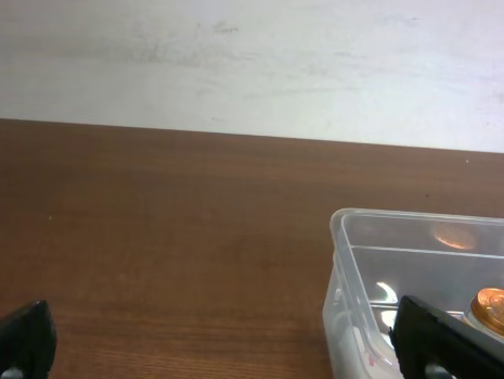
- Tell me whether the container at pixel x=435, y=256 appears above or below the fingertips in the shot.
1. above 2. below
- 1
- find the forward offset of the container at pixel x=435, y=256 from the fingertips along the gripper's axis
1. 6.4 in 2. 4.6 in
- 1
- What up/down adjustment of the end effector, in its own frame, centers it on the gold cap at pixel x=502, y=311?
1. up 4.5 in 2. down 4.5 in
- 2
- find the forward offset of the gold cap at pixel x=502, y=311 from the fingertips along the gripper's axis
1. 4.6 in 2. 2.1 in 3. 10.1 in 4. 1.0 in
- 1
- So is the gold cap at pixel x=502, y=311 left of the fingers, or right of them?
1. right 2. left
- 1
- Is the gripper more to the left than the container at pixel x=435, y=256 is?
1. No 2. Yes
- 2
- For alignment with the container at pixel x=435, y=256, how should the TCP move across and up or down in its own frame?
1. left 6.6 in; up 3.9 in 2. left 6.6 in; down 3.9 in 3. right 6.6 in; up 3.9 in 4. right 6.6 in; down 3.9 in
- 4
